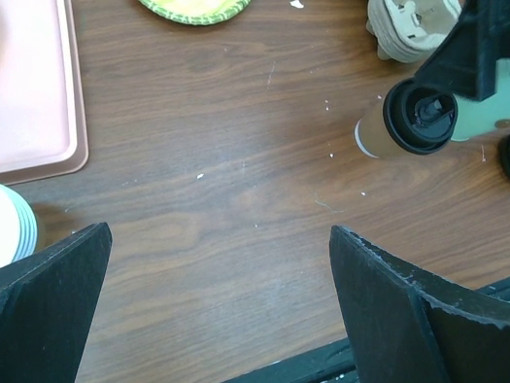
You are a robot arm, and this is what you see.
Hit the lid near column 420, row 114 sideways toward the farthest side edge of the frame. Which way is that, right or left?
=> left
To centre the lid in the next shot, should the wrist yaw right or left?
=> right
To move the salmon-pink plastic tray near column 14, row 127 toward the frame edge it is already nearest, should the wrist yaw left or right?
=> right
